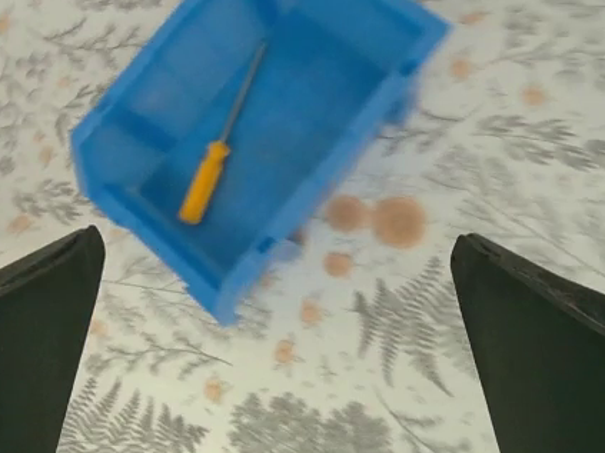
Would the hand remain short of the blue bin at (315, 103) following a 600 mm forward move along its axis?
no

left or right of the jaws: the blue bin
Right!

